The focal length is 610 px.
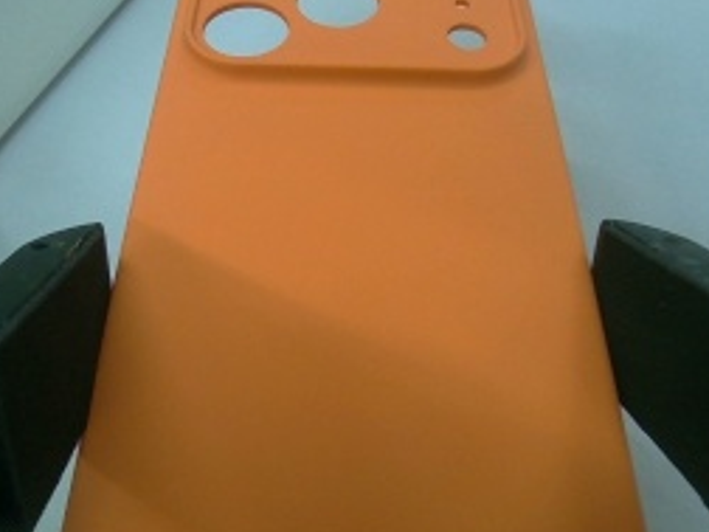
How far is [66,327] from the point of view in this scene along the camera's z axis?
0.218ft

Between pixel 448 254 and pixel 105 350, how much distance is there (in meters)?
0.05

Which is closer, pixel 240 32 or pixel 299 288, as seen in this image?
pixel 299 288

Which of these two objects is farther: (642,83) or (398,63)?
(642,83)

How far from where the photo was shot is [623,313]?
0.08 metres

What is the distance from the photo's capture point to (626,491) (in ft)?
0.24

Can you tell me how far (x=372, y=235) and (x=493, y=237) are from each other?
0.02 meters

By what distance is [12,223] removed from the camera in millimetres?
227

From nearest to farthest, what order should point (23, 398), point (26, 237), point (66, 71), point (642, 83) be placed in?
point (23, 398)
point (642, 83)
point (26, 237)
point (66, 71)

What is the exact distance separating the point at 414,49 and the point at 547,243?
0.132ft

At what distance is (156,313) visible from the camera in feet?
0.26

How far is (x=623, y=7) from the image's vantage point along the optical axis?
0.19m

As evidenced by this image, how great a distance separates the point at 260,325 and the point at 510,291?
1.34 inches

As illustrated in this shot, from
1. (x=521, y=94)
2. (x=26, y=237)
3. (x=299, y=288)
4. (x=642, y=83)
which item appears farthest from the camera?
(x=26, y=237)

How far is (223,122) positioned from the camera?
9.5 cm

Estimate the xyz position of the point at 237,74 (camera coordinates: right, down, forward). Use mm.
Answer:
(-20, -32, 100)

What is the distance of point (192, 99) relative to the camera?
97mm

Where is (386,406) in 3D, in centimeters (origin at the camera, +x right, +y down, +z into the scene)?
(0.4, 1.7, 7.5)

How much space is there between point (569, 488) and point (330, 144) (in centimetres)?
5.7

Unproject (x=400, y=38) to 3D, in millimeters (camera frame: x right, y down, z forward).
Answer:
(8, -39, 105)

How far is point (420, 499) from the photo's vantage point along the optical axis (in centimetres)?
7.1

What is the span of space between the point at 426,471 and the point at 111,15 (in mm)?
263

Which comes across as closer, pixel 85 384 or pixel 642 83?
pixel 85 384
